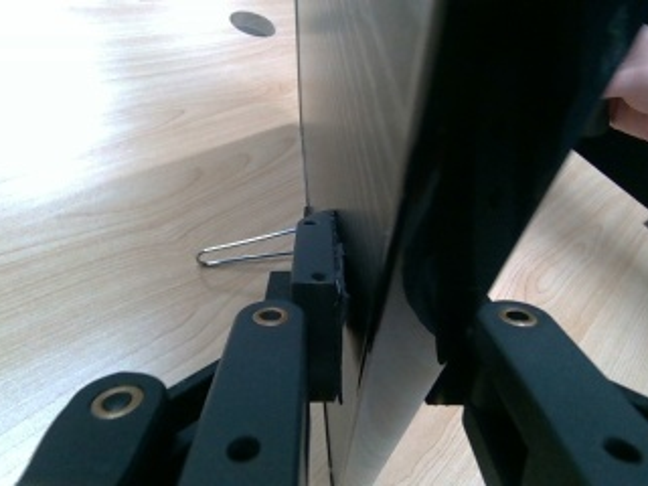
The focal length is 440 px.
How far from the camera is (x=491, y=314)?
75 mm

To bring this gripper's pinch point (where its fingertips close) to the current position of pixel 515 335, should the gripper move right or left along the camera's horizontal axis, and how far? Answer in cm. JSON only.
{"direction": "right", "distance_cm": 2.1}

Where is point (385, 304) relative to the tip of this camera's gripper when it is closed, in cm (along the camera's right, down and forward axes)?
(0.0, 0.8, -4.2)

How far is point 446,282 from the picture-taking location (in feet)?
0.21

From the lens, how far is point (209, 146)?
1.095 feet

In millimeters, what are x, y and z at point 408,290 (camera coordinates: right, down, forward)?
(13, 7, 67)

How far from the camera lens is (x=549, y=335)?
0.231ft

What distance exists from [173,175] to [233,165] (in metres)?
0.05

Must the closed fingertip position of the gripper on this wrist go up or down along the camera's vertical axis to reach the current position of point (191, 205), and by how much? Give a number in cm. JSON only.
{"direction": "up", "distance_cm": 2.7}

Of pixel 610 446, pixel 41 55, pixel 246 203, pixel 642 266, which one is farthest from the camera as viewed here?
pixel 642 266

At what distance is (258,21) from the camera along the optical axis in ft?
1.55

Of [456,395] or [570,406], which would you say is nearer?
[570,406]

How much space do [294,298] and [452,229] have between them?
36 millimetres

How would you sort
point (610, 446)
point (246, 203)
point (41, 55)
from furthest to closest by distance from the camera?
point (41, 55) → point (246, 203) → point (610, 446)

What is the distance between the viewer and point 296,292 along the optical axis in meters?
0.08

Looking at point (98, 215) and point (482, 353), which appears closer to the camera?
point (482, 353)

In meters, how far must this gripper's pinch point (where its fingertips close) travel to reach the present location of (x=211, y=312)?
0.17

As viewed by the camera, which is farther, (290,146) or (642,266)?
(642,266)

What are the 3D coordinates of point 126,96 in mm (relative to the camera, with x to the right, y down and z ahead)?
(-153, -114, 338)

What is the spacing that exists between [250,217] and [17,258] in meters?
0.14

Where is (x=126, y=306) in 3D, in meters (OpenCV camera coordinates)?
(-0.108, 0.035, 0.239)

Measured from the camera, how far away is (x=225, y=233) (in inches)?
11.44

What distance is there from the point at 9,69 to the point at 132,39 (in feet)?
0.35

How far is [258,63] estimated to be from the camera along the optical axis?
16.66 inches

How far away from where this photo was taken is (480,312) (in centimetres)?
7.6

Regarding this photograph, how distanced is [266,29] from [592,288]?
16.01 inches
